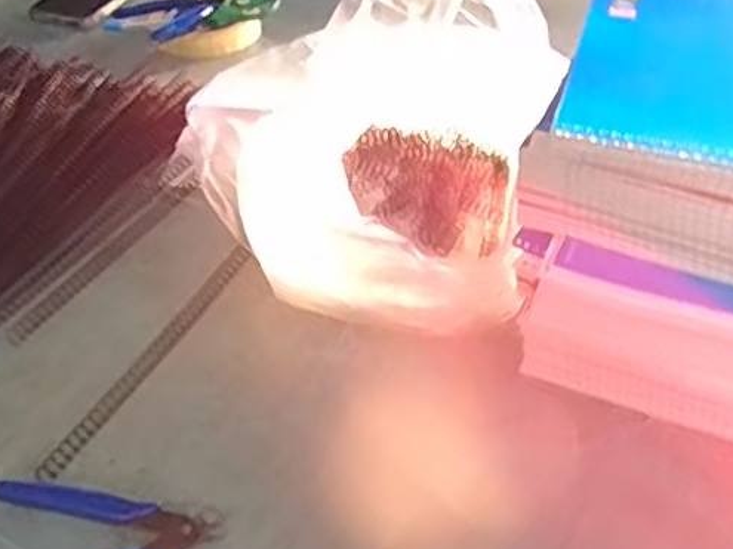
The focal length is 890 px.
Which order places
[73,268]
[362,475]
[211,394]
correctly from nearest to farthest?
[362,475] → [211,394] → [73,268]

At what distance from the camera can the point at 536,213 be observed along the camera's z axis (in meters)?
0.475

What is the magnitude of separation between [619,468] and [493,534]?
86 mm

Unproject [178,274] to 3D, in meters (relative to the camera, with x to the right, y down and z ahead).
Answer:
(-0.130, -0.001, 0.627)

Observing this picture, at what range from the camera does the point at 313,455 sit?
1.706 feet

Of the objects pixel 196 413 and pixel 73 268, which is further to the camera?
pixel 73 268

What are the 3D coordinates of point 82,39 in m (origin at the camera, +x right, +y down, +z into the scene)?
(-0.280, -0.233, 0.882)

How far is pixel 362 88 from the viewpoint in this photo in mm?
702

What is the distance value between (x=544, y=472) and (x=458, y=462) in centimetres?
4.9

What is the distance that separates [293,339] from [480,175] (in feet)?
0.707

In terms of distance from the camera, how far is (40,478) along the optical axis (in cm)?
51.2

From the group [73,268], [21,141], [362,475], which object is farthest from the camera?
[21,141]

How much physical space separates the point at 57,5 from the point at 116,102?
29.5 centimetres

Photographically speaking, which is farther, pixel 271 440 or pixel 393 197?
pixel 393 197

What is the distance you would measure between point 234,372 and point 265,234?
0.091 meters

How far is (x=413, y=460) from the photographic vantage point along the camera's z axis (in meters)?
0.514

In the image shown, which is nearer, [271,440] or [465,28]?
[271,440]

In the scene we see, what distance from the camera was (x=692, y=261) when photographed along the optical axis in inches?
17.98

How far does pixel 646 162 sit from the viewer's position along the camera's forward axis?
442 mm

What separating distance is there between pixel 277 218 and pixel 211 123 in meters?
0.098

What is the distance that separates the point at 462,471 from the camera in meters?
0.510

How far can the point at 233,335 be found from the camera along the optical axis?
595 millimetres

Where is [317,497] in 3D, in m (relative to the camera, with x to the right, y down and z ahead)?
(-0.026, 0.121, 0.499)
